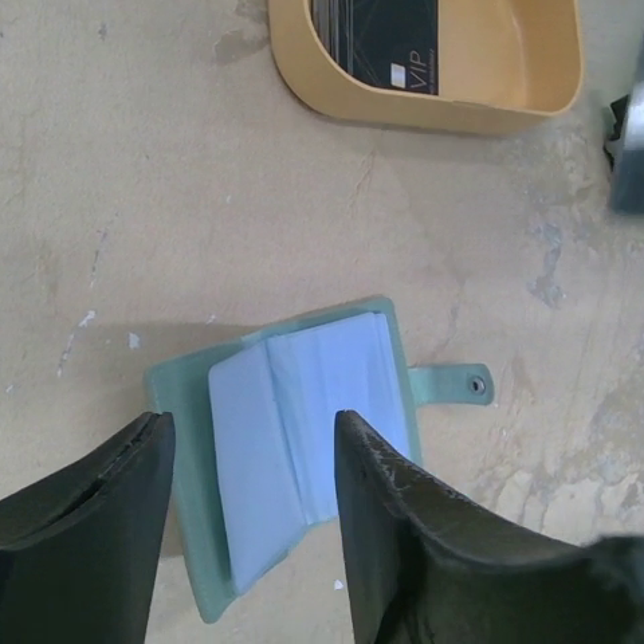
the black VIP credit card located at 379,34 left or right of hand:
right
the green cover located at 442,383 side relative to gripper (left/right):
right
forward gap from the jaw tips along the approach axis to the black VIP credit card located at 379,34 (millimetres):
214
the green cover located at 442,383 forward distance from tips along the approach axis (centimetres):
10.9
